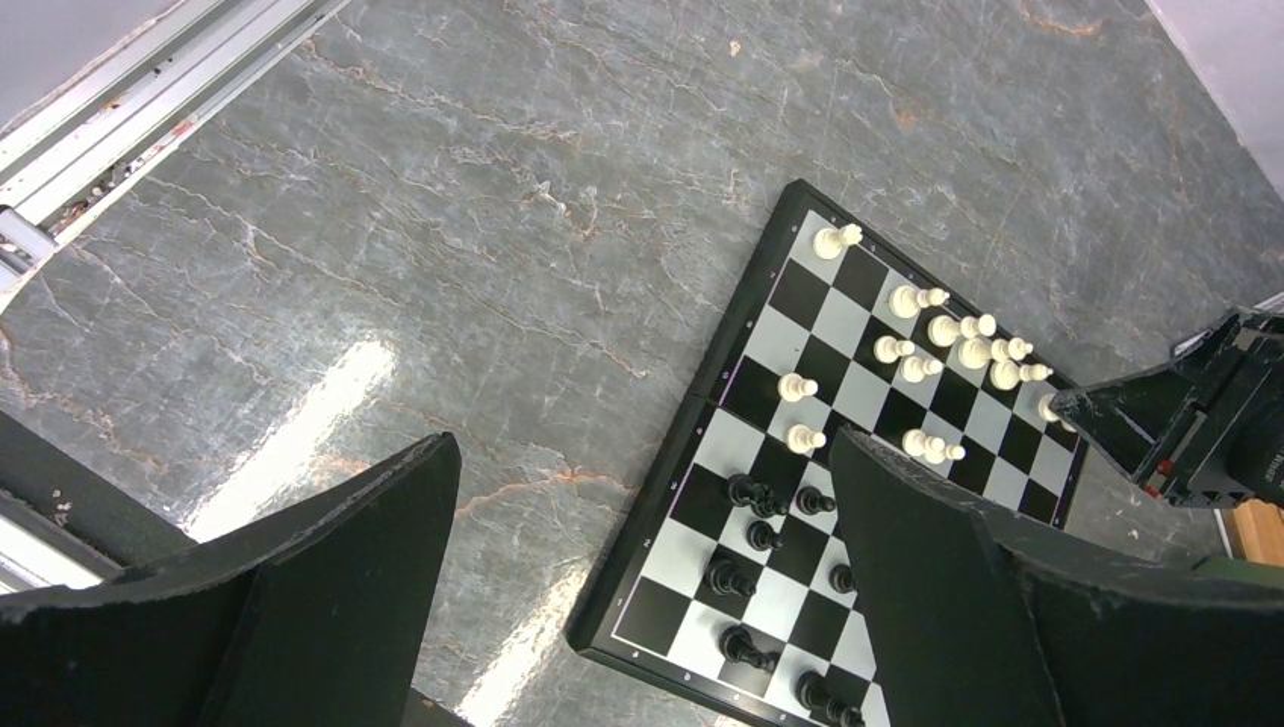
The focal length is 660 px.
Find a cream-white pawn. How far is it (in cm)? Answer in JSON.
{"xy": [912, 299], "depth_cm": 38.9}
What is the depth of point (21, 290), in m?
0.261
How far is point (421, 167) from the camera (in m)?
0.319
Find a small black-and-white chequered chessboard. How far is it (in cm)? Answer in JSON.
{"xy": [809, 317], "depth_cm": 37.3}
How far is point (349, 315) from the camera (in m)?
0.304
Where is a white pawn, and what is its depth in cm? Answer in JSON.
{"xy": [832, 241], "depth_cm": 37.7}
